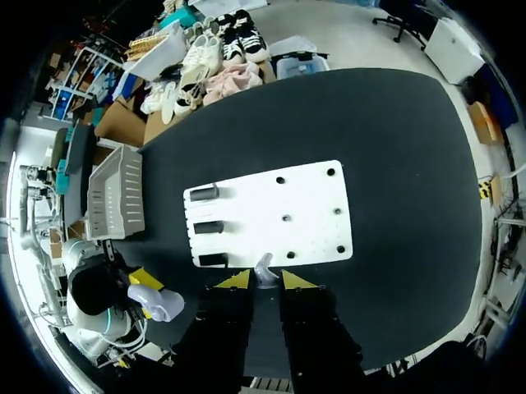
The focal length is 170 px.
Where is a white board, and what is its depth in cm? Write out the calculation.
Location: (298, 215)
Endpoints: (261, 173), (275, 266)
Size in pixels = √((275 − 261)² + (266 − 173)²) = 94 px
Physical size ≈ 15.6 cm
Distance = focal length × physical size / size in pixels = 170 × 15.6 / 94 = 28.2 cm
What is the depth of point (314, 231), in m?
0.26
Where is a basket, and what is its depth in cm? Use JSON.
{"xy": [123, 190], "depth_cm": 31.5}
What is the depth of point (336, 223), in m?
0.25
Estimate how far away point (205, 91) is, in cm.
59.2
